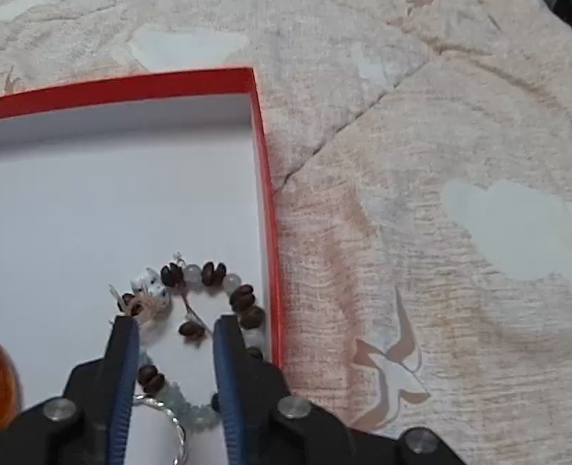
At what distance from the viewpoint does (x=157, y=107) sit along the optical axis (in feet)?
0.707

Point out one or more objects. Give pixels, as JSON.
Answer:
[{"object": "beaded bracelet", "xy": [201, 304]}]

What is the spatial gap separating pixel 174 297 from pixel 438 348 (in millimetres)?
111

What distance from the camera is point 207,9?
0.327m

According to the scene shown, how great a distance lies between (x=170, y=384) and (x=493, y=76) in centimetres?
28.8

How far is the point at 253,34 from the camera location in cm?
29.4

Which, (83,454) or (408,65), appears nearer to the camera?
(83,454)

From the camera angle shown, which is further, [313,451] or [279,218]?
[279,218]

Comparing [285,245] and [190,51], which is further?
[190,51]

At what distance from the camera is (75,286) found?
0.176 metres

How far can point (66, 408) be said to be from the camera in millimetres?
71

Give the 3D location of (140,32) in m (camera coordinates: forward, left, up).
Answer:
(0.301, 0.110, 0.162)

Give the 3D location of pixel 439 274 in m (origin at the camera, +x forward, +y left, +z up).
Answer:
(0.176, -0.067, -0.018)

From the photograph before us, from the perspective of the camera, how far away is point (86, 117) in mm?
213

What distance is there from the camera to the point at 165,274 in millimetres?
172

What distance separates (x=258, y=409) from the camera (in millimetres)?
85

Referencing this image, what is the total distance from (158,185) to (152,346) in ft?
0.282
